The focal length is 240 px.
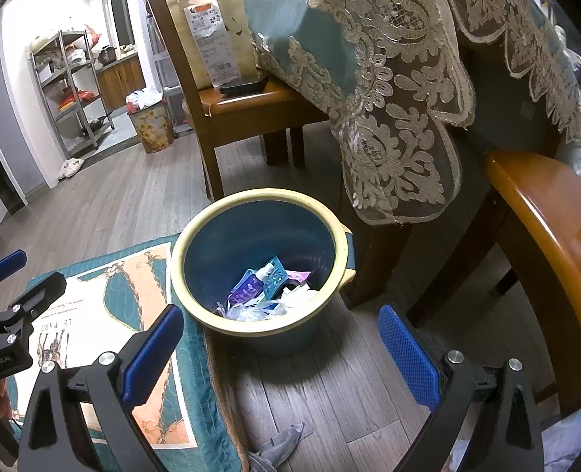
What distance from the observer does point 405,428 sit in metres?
0.332

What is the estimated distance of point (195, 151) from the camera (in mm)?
1158

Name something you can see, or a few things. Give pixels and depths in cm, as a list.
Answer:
- floor (324, 397): 40.2 cm
- blue bin (262, 203): 42.9 cm

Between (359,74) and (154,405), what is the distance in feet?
1.448

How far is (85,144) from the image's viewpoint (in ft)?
4.862

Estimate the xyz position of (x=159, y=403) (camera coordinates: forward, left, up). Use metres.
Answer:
(0.212, 0.159, -0.205)

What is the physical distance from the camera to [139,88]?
7.585ft

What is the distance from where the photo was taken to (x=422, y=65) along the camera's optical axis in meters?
0.148

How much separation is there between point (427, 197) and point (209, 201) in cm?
75.6

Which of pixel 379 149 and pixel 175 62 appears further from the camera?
pixel 175 62

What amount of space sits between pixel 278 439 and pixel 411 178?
1.523 feet

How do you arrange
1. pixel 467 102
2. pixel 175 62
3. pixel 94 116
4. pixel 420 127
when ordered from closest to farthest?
pixel 467 102, pixel 420 127, pixel 175 62, pixel 94 116

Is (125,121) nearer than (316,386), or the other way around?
(316,386)

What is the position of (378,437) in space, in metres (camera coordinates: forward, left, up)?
(0.329, -0.177, -0.393)

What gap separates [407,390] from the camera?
0.389 m

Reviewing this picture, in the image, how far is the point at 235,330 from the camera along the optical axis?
9.96 inches

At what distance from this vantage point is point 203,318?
0.264 metres

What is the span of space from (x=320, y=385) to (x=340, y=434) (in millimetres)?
118
